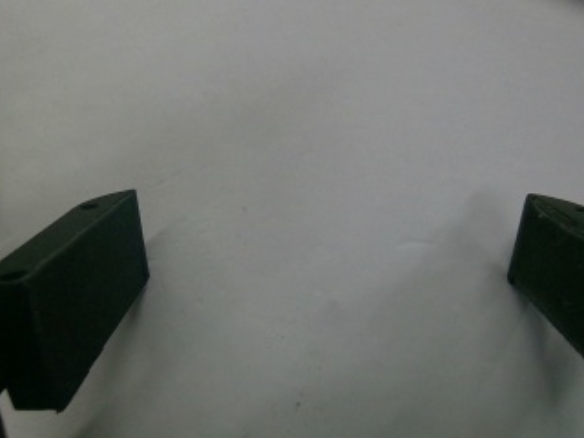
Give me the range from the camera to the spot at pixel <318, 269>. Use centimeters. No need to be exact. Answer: Approximately 10 cm.
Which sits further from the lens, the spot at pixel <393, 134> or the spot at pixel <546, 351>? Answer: The spot at pixel <393, 134>.
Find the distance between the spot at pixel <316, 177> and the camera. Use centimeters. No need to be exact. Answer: Approximately 11 cm.
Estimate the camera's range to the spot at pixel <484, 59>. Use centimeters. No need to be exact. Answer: Approximately 13 cm.
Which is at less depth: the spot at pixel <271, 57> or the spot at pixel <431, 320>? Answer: The spot at pixel <431, 320>.
